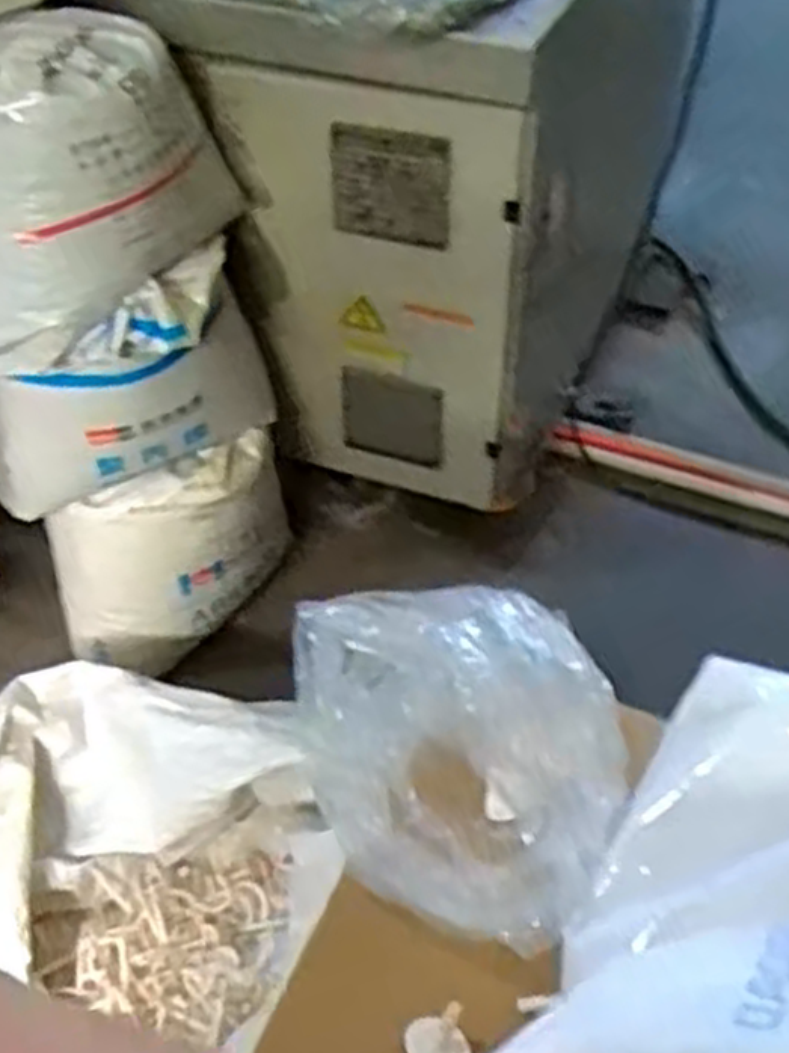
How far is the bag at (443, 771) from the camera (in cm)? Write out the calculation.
Endpoints: (467, 585), (467, 937)
Actual size ≈ 20.5 cm
Size in the image = 937 - 585 = 352 px
Focal length ≈ 1140 px
Distance = focal length * actual size / size in the image = 1140 * 20.5 / 352 = 66.4 cm
